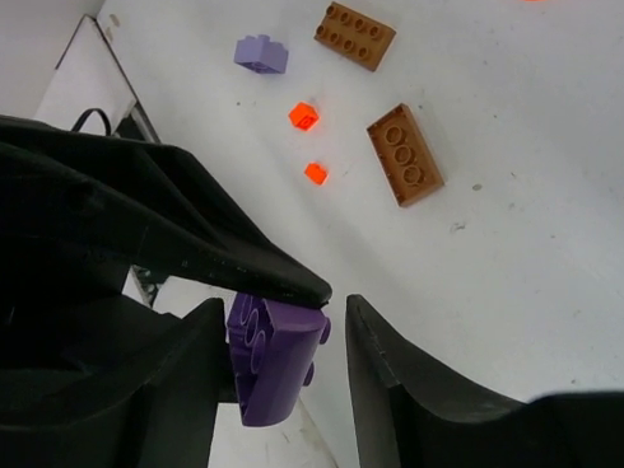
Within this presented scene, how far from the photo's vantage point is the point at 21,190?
11.5 centimetres

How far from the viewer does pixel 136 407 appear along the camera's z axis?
0.072m

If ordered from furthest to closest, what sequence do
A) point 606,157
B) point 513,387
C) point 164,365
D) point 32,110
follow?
point 32,110 → point 513,387 → point 606,157 → point 164,365

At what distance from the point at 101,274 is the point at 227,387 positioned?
7.2 centimetres

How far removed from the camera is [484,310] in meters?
0.307

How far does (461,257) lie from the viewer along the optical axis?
0.319 metres

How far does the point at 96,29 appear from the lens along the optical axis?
64.3 centimetres

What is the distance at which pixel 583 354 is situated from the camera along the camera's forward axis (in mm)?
271

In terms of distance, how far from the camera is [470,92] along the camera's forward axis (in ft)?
1.061

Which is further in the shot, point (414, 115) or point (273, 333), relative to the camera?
point (414, 115)

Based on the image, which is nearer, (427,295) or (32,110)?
(427,295)

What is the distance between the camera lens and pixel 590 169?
277 millimetres

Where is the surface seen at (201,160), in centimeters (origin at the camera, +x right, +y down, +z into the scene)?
(-10.7, -7.1, 49.0)

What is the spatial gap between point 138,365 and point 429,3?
0.333m

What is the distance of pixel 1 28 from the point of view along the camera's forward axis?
614mm

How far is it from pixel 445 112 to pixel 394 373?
277 mm

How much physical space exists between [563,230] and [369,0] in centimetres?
22.0

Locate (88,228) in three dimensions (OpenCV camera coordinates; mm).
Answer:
(-57, -1, 128)

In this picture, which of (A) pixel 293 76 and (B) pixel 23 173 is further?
(A) pixel 293 76

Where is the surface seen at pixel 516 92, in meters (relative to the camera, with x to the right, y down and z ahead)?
(0.123, -0.085, 0.305)

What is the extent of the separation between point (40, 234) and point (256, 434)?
13.31 inches

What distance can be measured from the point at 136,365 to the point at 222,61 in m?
0.436

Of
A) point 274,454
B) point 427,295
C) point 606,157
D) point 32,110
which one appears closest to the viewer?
point 606,157
